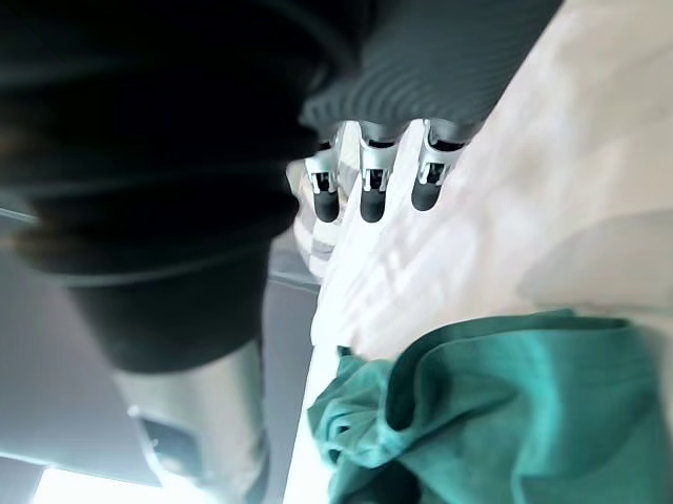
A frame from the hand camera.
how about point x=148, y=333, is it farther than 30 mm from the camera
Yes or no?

Yes

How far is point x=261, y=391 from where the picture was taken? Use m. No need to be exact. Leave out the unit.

0.09

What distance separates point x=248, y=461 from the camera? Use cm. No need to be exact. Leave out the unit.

10

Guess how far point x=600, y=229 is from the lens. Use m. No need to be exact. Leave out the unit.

0.17

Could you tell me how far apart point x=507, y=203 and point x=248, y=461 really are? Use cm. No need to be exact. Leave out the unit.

24

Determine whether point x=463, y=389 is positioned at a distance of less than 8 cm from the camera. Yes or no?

No

